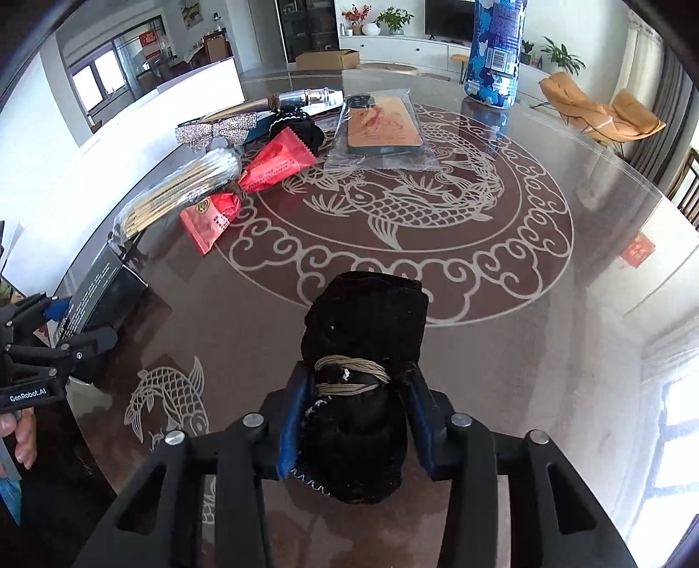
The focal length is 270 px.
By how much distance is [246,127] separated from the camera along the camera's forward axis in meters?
0.226

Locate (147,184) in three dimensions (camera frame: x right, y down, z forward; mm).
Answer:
(-277, -156, 259)

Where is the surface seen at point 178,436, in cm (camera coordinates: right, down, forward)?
(-5.6, 4.4, 6.5)

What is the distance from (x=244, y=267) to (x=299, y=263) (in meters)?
0.039

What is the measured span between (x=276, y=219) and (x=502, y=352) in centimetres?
17.6

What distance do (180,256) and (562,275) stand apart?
0.955ft

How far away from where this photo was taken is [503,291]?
148 millimetres

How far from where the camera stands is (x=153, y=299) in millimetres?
164

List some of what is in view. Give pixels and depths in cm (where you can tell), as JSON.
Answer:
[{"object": "black velvet drawstring pouch", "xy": [365, 332], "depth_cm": 10.9}, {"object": "glass-topped round table", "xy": [546, 332]}]

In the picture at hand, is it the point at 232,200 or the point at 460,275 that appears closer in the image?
the point at 460,275

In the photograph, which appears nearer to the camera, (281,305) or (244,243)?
(281,305)

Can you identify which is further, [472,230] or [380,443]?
[472,230]

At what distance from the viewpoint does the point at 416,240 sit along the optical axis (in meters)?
0.170

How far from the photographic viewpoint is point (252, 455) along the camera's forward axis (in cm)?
6.3

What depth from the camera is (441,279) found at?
0.507 feet

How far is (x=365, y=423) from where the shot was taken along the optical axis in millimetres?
94

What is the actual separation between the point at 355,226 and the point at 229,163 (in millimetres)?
141

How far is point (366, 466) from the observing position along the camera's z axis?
0.286ft
